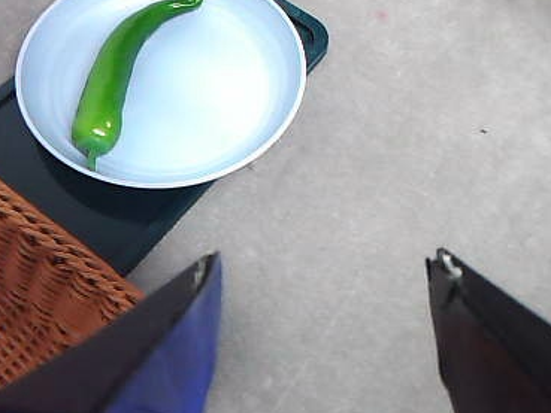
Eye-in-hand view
**What is the lateral distance, with direction, from the gripper tips to the pepper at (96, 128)? Tell me briefly.**
Looks like 15 cm left.

**is the plate at (218, 79) on the gripper's right side**
No

**Distance the end effector must still advance to draw even with the pepper? Tell me briefly.**
31 cm in the pointing direction.

